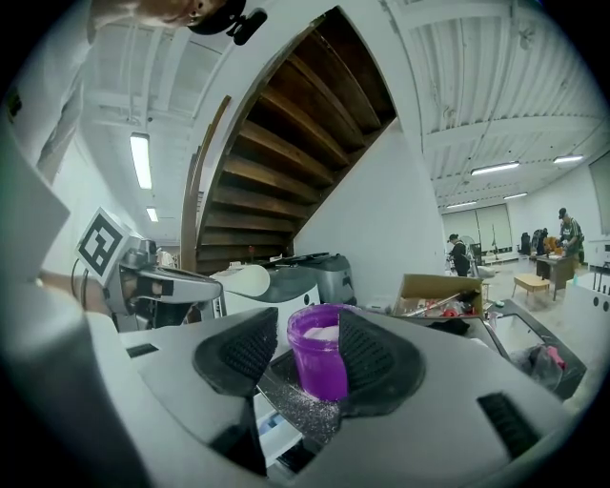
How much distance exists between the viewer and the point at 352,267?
1568 mm

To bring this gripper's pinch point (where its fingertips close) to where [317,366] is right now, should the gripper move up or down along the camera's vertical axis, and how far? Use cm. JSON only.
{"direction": "down", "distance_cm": 16.9}

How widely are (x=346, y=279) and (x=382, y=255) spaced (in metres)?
0.474

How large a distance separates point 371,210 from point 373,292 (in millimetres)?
882

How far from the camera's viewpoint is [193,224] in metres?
1.281

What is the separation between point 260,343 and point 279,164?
1.346m

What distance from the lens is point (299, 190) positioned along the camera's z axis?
150.3cm

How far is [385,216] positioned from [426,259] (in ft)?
1.948

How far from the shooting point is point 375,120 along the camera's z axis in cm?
114.6

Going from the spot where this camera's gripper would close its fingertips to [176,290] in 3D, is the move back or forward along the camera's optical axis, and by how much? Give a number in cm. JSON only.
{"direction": "forward", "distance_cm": 2.2}

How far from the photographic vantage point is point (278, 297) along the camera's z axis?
0.562 metres

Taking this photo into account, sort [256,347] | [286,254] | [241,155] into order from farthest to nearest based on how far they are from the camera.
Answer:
[286,254] → [241,155] → [256,347]

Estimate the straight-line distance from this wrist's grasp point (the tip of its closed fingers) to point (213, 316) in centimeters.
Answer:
75.9

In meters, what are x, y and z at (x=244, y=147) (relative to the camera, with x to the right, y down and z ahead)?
(-0.443, -0.673, 0.902)

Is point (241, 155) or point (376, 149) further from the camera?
point (376, 149)

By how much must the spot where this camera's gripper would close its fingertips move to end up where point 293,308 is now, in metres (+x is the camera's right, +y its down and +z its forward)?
(-0.046, 0.250, 0.489)

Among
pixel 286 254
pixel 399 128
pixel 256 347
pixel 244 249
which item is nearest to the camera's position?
pixel 256 347

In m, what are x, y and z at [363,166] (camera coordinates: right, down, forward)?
(0.656, -0.822, 1.455)

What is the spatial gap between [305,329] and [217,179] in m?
1.088

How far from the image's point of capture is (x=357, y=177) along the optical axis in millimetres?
1504

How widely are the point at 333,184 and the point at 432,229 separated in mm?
1188

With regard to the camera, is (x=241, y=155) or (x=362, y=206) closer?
(x=241, y=155)

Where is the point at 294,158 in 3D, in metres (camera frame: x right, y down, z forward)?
(-0.096, -0.690, 1.137)

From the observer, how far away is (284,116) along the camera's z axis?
2.745 ft

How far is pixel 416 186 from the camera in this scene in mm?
1177

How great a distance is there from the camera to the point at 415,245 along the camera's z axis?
120.5cm

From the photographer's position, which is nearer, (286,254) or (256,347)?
(256,347)
